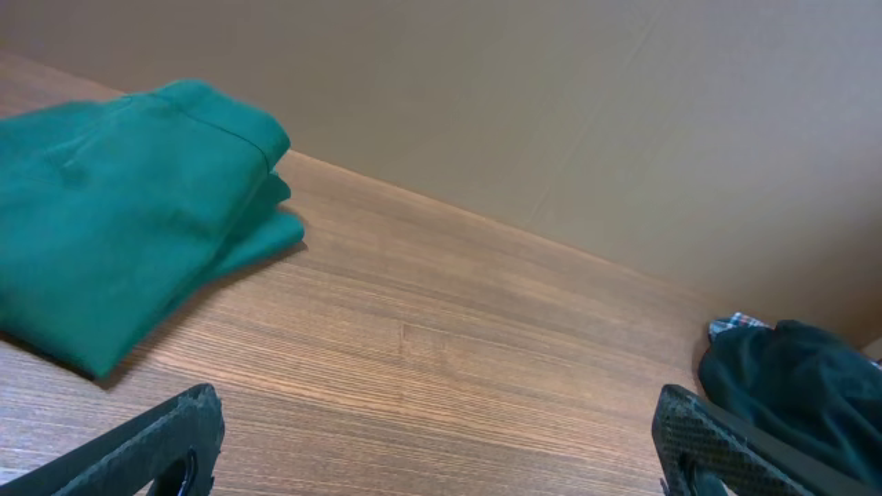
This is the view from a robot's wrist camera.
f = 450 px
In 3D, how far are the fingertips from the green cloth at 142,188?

It's 0.30 m.

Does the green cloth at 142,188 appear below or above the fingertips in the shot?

In the shot, the green cloth at 142,188 is above the fingertips.

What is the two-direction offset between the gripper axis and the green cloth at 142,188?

Go 0.20 m to the left and 0.02 m down.

